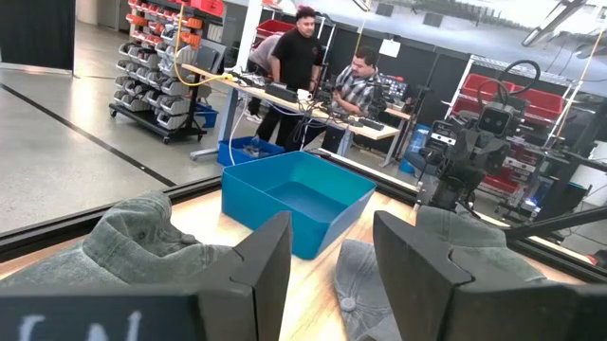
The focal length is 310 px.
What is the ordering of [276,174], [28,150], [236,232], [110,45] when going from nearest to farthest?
[236,232] < [276,174] < [28,150] < [110,45]

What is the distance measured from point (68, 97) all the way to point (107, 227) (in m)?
4.139

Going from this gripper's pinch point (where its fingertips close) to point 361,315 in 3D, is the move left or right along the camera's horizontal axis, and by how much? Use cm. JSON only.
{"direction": "right", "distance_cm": 5.4}

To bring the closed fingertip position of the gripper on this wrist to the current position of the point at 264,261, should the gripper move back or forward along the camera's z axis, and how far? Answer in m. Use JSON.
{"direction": "back", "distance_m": 0.041}

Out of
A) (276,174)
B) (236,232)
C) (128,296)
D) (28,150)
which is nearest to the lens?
(128,296)

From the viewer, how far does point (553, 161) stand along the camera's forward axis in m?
3.459

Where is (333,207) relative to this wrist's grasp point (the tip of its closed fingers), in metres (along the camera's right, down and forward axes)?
(0.044, 0.049, 0.501)

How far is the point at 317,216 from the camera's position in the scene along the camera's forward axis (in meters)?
0.563

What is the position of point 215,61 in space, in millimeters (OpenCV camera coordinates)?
(-773, -966, 2624)

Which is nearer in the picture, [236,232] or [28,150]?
[236,232]

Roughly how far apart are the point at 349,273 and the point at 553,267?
519 millimetres

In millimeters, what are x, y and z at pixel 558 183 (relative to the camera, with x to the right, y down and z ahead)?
(2837, 109, 3417)

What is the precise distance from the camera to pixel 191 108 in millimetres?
3102

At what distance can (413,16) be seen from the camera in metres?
4.512

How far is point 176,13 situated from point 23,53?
7.847ft

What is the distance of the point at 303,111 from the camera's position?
2.246 metres

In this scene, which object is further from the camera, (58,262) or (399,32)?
(399,32)

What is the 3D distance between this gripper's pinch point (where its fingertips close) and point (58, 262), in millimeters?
264

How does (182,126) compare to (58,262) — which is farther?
(182,126)

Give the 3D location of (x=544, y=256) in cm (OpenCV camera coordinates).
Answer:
(50.6, 17.5, 64.3)

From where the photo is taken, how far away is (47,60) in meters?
3.800

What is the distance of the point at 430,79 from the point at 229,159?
3253 mm

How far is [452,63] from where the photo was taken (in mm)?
4342

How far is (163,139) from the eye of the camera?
119.34 inches

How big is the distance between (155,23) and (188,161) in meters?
1.366

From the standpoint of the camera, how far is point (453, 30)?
436.0 centimetres

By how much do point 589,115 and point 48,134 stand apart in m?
5.479
